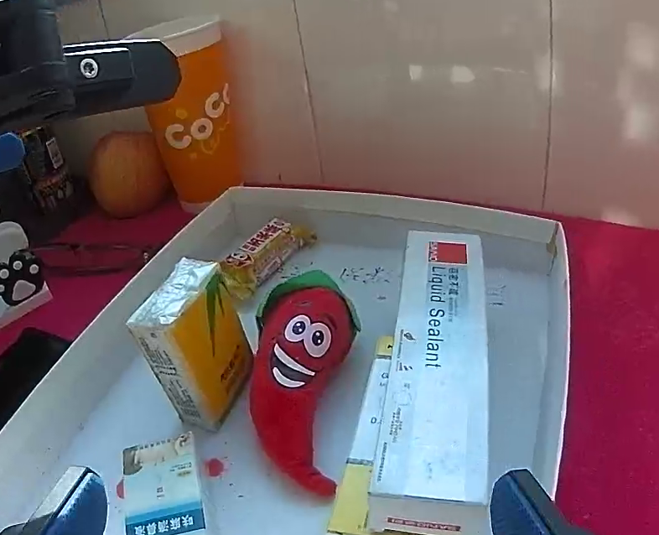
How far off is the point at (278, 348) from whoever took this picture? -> 0.249 metres
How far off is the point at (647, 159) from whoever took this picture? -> 0.354 metres
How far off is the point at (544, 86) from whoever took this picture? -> 0.357 metres
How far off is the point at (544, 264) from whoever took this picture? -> 0.330 metres
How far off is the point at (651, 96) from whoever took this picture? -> 0.326 metres
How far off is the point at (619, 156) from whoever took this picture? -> 0.363 metres
